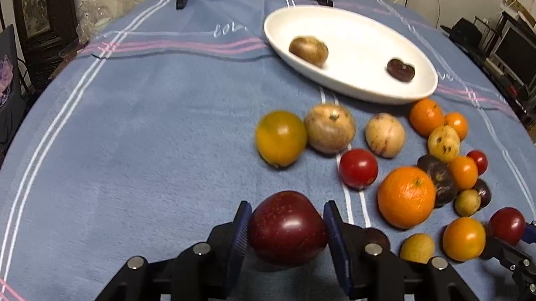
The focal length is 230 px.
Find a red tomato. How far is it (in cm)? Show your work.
Pixel: (359, 168)
Endpoints: (358, 148), (358, 189)
Span in the image = 189 - 148 = 41 px
True span ≈ 3.0 cm
Depth = focal length · true span / span in the image = 230 · 3.0 / 41 = 16.8 cm
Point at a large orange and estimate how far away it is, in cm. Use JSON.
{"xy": [406, 193], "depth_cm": 13.4}
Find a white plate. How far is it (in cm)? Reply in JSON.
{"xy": [361, 46], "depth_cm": 32.4}
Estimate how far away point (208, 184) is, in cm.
15.4
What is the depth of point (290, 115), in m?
0.163
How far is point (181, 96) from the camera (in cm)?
20.4
